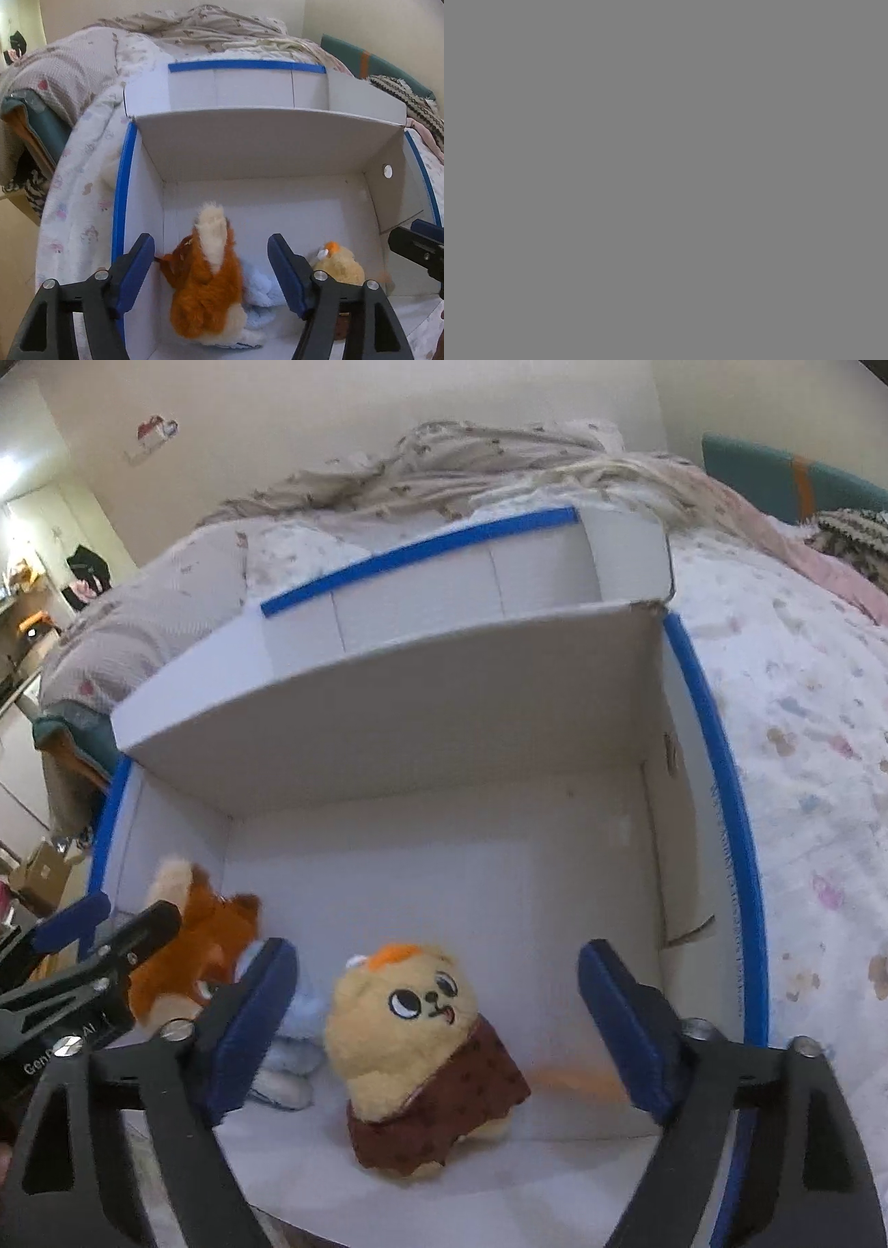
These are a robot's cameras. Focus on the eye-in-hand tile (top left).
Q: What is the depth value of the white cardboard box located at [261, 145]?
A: about 20.8 centimeters
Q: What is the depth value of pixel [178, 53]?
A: about 91.5 centimeters
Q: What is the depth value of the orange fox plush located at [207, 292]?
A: about 11.6 centimeters
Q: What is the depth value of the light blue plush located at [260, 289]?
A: about 15.8 centimeters
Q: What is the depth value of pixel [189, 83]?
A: about 35.0 centimeters
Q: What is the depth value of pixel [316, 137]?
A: about 19.7 centimeters
